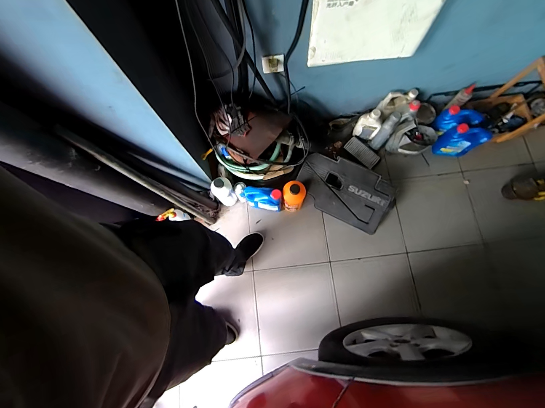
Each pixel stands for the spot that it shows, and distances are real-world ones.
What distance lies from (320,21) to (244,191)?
73.7 cm

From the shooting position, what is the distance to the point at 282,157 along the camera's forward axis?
4.152 ft

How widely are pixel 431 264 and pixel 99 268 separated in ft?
4.801

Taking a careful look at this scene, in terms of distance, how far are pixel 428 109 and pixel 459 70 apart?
21.1 cm

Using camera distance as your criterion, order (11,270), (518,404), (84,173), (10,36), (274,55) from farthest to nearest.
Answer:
(274,55)
(84,173)
(518,404)
(10,36)
(11,270)

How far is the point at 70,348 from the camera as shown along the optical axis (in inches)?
8.83

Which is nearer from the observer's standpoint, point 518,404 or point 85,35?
point 85,35

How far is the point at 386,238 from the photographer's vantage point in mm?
1329

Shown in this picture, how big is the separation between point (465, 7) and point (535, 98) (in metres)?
0.862

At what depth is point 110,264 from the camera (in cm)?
29.2

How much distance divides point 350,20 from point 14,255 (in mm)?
1034

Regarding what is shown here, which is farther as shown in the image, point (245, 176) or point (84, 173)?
point (245, 176)

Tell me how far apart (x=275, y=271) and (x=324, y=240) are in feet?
0.997

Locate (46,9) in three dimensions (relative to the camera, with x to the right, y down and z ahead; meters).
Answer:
(-0.379, -0.326, 0.435)

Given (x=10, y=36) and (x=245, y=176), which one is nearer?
(x=10, y=36)

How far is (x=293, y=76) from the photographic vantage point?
110.9 cm

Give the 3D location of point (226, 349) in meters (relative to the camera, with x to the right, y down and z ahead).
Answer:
(-0.236, 0.746, 1.324)

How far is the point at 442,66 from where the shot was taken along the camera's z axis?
1.113 m

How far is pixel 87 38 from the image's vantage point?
49.7 centimetres

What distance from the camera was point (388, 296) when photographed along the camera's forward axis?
130.7 cm

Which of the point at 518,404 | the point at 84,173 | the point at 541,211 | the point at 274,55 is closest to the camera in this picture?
the point at 518,404

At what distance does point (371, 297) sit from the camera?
1.319 meters

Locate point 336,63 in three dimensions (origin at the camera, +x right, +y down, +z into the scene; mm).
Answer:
(260, -571, 1054)
